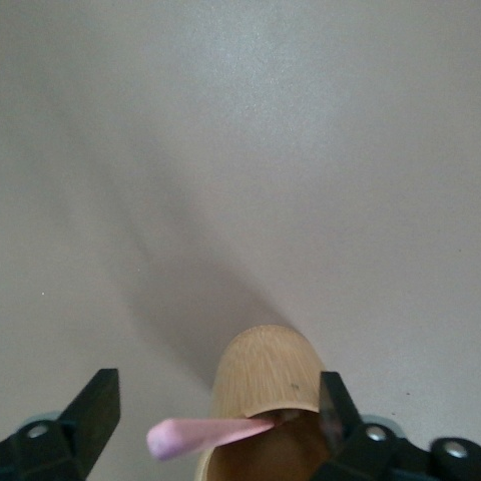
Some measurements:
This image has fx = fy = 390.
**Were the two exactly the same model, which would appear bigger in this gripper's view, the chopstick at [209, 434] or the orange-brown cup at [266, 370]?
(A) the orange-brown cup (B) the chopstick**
B

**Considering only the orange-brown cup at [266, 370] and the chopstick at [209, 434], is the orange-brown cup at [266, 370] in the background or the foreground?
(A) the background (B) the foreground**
A

